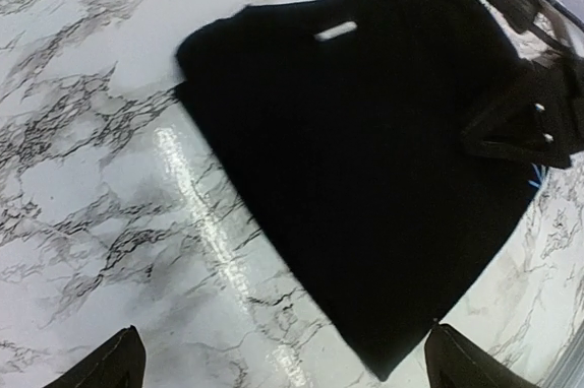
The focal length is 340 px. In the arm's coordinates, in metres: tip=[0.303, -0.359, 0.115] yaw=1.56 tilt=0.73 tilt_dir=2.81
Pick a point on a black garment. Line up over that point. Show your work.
Black garment: pixel (333, 133)
Spot straight below the gripper: (239, 307)
Gap right in the image ≈ 0.062 m
Gap up in the image ≈ 0.111 m
Image right, in the arm's axes = (cos(yaw), sin(yaw)) = (cos(1.56), sin(1.56)) = (0.011, 1.000)
Image up, in the arm's axes = (-sin(yaw), cos(yaw)) = (-1.000, 0.011)
Move = gap right × image right + gap up × image up = 0.062 × (0.011, 1.000) + 0.111 × (-1.000, 0.011) = (-0.110, 0.063) m
Target = tip + move = (0.303, -0.359) + (-0.110, 0.063) = (0.193, -0.296) m
Length of the move = √((-0.110)² + 0.063²) = 0.127 m
Lined up before the move (within 0.02 m)? 0.127 ≥ 0.02, so no
